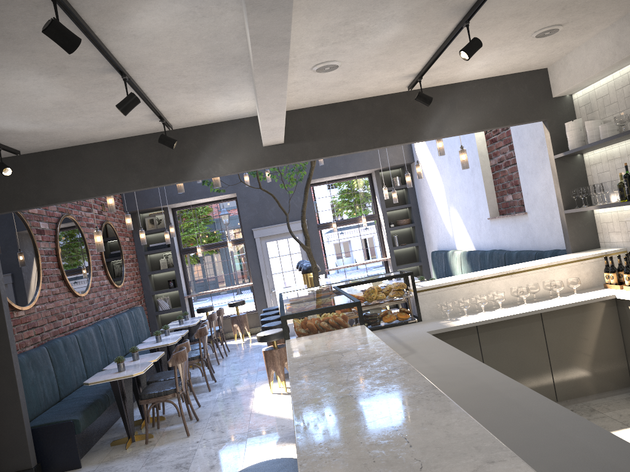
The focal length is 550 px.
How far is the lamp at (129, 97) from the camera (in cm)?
344.9
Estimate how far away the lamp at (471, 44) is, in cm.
361.2
